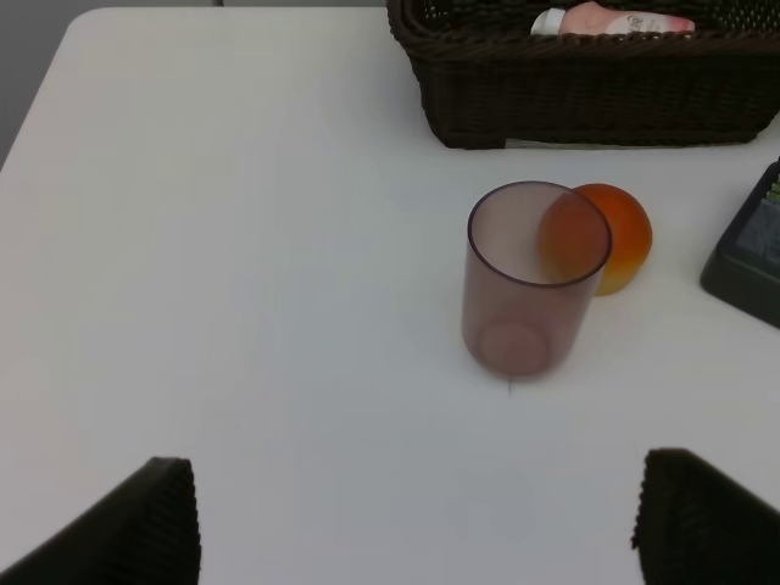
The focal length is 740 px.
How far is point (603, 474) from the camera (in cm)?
39.4
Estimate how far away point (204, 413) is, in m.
0.419
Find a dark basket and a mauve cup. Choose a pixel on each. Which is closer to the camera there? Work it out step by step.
Dark basket: at (500, 84), depth ~ 47.2 cm
Mauve cup: at (540, 240), depth ~ 40.6 cm
Compare the depths: 40.6 < 47.2
Closer: mauve cup
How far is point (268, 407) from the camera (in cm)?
42.1
